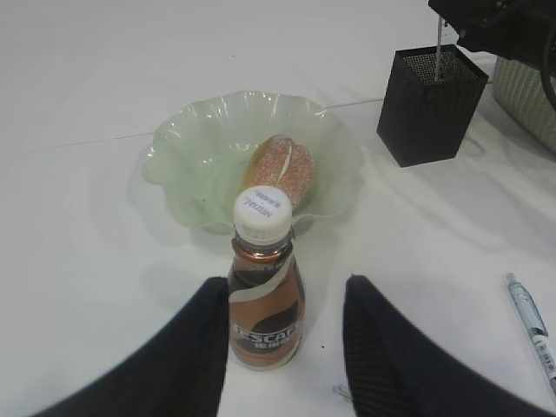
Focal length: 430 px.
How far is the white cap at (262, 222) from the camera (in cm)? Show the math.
Real span ~ 3.3 cm
Edges: (262, 186), (262, 245)
Span in the image = 245 - 186 = 59 px
Depth = focal length * real span / span in the image = 430 * 3.3 / 59 = 24.1 cm
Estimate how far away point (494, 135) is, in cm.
54.1
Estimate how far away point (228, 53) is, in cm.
67.9
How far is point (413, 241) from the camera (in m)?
0.423
